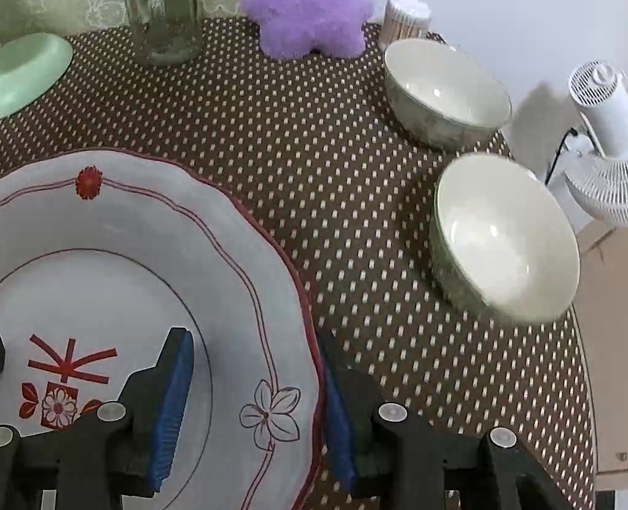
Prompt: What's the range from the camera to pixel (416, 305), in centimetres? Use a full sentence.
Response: The camera depth at pixel (416, 305) is 26.8cm.

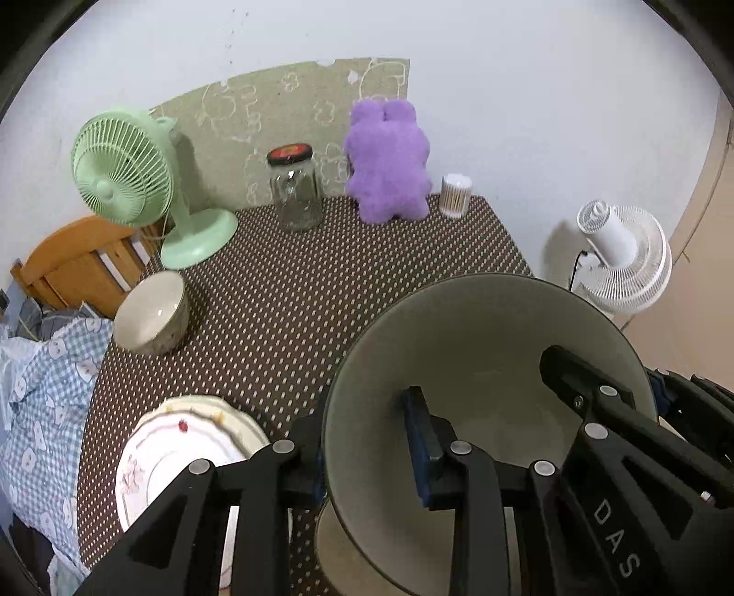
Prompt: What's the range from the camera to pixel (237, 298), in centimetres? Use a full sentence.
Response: The camera depth at pixel (237, 298) is 36.4cm.

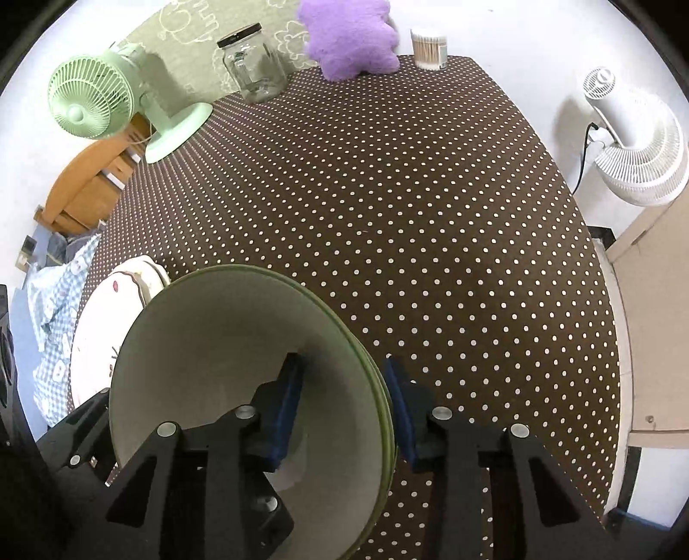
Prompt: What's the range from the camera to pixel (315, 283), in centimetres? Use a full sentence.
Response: The camera depth at pixel (315, 283) is 19.5cm.

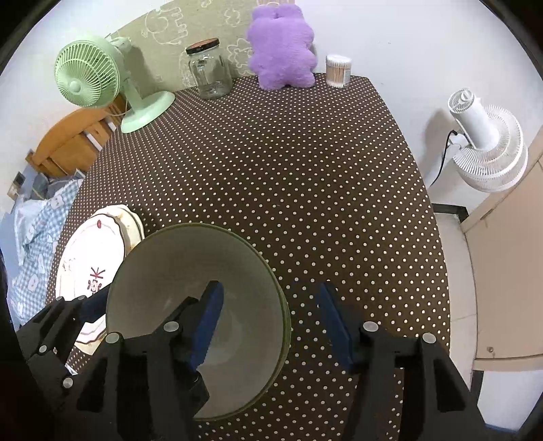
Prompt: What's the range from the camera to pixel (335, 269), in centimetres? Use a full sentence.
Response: The camera depth at pixel (335, 269) is 20.4cm.

